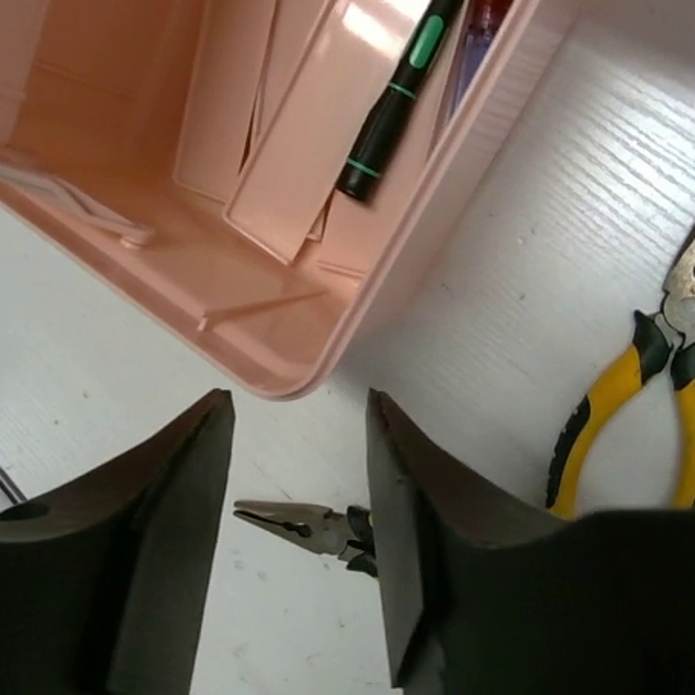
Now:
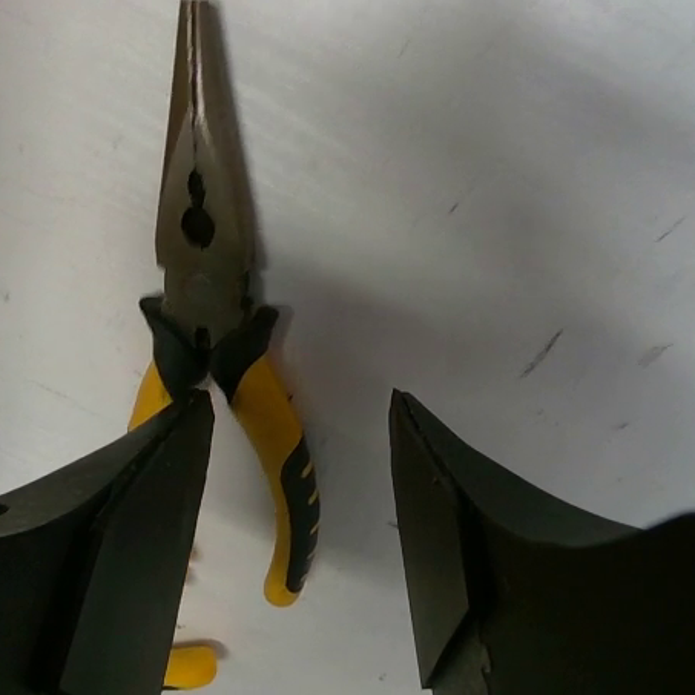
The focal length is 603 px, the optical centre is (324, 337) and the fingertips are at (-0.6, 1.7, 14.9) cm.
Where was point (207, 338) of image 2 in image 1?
[683, 341]
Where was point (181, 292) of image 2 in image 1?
[676, 308]
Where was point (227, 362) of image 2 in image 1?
[690, 361]
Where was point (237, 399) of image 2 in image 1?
[689, 387]
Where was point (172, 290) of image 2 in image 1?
[669, 306]
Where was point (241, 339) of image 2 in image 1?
out of view
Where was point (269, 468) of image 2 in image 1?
out of view
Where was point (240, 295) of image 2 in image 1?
out of view
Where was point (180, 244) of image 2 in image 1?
[688, 278]
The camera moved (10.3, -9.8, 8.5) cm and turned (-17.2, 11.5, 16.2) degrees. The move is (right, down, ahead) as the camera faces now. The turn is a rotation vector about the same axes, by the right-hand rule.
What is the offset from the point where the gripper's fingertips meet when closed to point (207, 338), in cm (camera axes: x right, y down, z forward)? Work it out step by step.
Same point in image 1: (683, 341)
Lens distortion: small
Corrected for the turn = (683, 341) rotated by (17.2, -11.5, -16.2) degrees = (515, 81)
Parallax in x = 515 − 207 = 308 px
Pixels from centre = 515 − 324 = 191 px
Depth = (focal length × move right − pixels from centre × move ahead) ÷ parallax = (603 × 10.3 − 191 × 8.5) ÷ 308 = (6210.9 − 1623.5) ÷ 308 = 4587.4 ÷ 308 = 14.9 cm
Right of the camera = (x − centre x) × depth ÷ focal length = (207 − 324) × 14.9 ÷ 603 = -2.9 cm
Down from the camera = (y − centre y) × depth ÷ focal length = (338 − 337) × 14.9 ÷ 603 = 0.0 cm
Offset = (right, down, depth) − fingertips = (-2.9, 0.0, 14.9) − (-0.6, 1.7, 14.9) = (-2.3, -1.7, 0.0) cm
Between the fingers? maybe
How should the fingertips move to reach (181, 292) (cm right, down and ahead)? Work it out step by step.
Same point in image 1: (676, 308)
Lens distortion: small
Corrected for the turn = (676, 308) rotated by (17.2, -11.5, -16.2) degrees = (504, 49)
Parallax in x = 504 − 181 = 323 px
Pixels from centre = 504 − 324 = 180 px
Depth = (focal length × move right − pixels from centre × move ahead) ÷ parallax = (603 × 10.3 − 180 × 8.5) ÷ 323 = (6210.9 − 1530) ÷ 323 = 4680.9 ÷ 323 = 14.5 cm
Right of the camera = (x − centre x) × depth ÷ focal length = (181 − 324) × 14.5 ÷ 603 = -3.4 cm
Down from the camera = (y − centre y) × depth ÷ focal length = (292 − 337) × 14.5 ÷ 603 = -1.1 cm
Offset = (right, down, depth) − fingertips = (-3.4, -1.1, 14.5) − (-0.6, 1.7, 14.9) = (-2.8, -2.8, -0.4) cm
Between the fingers? no
